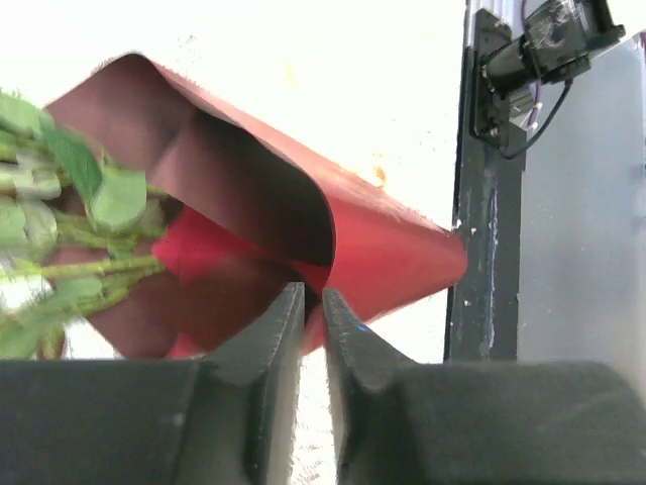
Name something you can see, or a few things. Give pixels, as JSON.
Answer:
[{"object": "paper", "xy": [384, 253]}]

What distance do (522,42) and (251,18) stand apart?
0.335 metres

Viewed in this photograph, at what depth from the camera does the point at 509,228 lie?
1.755ft

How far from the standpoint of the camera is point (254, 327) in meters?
0.099

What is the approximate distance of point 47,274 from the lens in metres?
0.263

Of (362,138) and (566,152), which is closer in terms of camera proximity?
(362,138)

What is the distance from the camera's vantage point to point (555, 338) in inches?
21.90

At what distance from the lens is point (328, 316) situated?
11.0 cm

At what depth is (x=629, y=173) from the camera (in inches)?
28.52

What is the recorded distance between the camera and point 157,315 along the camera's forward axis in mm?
308

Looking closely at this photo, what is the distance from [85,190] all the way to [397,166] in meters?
0.319

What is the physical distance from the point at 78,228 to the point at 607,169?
803 millimetres

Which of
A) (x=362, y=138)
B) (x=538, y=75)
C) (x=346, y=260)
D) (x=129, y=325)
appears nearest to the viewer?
(x=346, y=260)

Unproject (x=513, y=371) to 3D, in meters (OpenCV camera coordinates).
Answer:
(0.017, 0.011, 0.034)

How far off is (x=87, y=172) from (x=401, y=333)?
1.075 ft

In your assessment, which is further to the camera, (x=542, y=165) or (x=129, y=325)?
(x=542, y=165)

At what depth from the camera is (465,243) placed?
49.3cm

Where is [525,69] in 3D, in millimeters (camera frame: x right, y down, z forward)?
(265, -223, 493)
